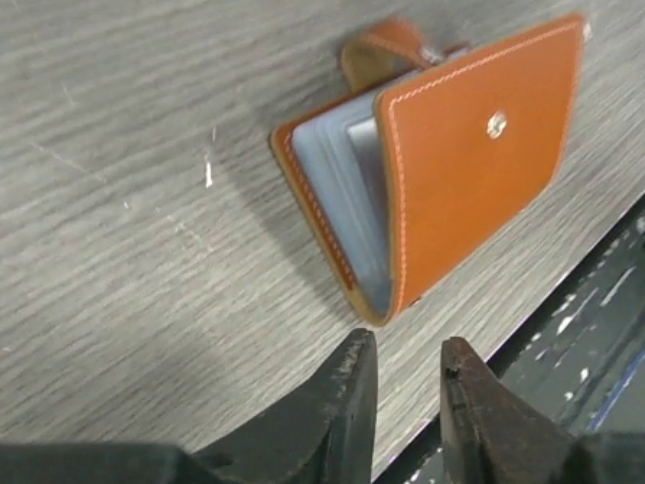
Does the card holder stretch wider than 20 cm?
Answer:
No
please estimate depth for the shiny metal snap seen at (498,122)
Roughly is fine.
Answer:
20 cm
